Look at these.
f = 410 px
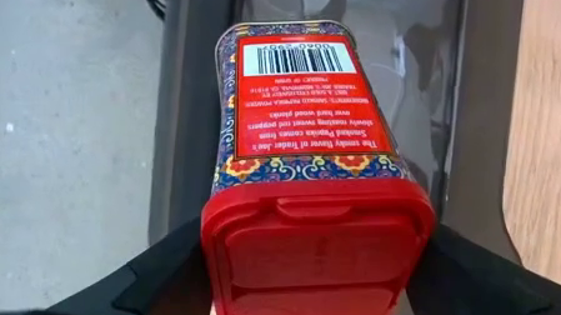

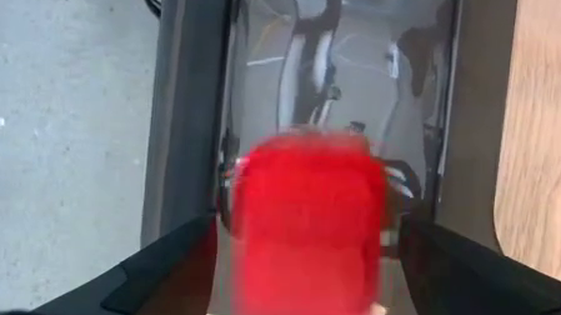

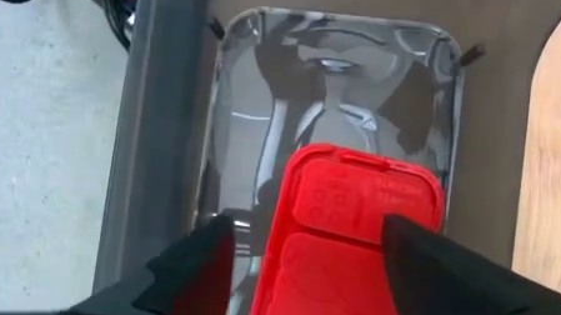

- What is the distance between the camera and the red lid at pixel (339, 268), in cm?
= 11.7
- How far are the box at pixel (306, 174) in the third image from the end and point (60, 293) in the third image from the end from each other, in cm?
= 132.3
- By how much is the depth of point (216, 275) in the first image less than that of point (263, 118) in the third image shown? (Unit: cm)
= 12.4
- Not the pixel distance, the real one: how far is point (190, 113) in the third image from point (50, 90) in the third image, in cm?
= 108.4
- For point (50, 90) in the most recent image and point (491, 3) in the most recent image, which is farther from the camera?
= point (50, 90) in the most recent image
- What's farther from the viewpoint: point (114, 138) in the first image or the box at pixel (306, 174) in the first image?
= point (114, 138) in the first image
